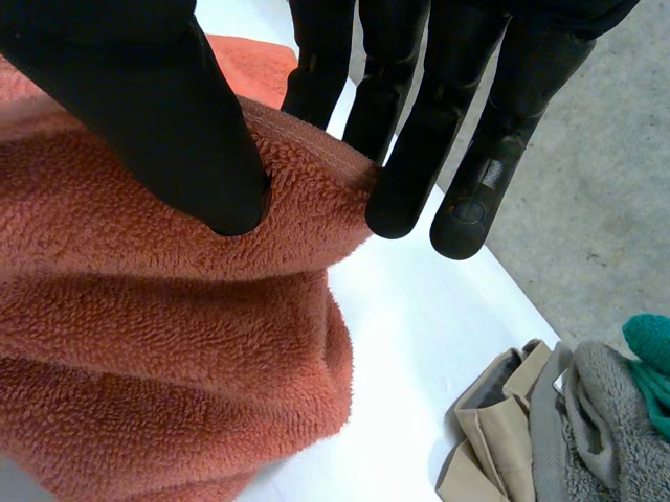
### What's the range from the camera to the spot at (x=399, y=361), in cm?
29.4 centimeters

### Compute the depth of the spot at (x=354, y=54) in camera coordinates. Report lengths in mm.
695 millimeters

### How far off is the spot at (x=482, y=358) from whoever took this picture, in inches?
15.0 inches

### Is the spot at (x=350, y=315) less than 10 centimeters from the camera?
nope

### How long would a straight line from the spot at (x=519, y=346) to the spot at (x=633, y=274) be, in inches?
8.8 inches

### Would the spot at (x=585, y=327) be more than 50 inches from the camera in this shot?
nope

